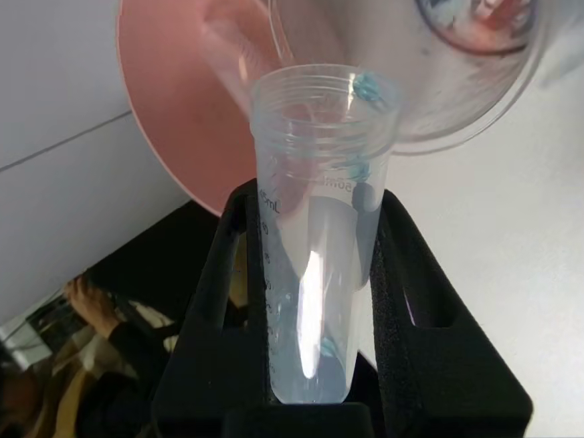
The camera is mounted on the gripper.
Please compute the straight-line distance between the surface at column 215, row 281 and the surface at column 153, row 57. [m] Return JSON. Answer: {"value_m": 0.220}
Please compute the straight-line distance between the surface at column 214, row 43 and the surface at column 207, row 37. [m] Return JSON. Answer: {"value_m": 0.006}
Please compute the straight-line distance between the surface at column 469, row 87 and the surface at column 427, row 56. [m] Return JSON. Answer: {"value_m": 0.027}
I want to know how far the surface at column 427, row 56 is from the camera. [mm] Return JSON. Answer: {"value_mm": 221}
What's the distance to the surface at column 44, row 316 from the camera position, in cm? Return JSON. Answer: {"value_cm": 213.9}
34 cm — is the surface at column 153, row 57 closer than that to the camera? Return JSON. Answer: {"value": true}
